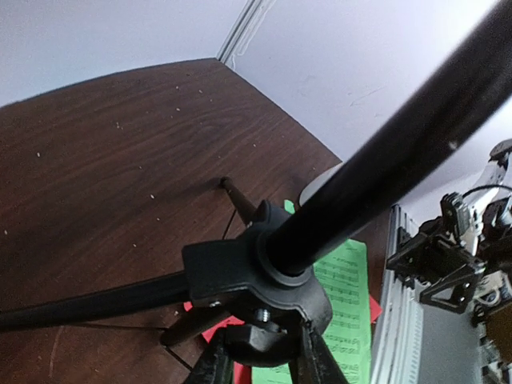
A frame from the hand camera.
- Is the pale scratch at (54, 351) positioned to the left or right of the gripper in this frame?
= left
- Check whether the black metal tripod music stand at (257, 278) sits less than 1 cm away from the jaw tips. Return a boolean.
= false
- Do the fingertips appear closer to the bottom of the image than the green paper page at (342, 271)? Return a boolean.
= true
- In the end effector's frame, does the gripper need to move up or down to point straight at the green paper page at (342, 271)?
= down
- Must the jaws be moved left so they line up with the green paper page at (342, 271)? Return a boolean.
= false
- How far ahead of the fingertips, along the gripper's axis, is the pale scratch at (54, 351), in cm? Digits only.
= 3.0
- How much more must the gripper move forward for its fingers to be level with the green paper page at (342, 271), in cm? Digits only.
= 28.7
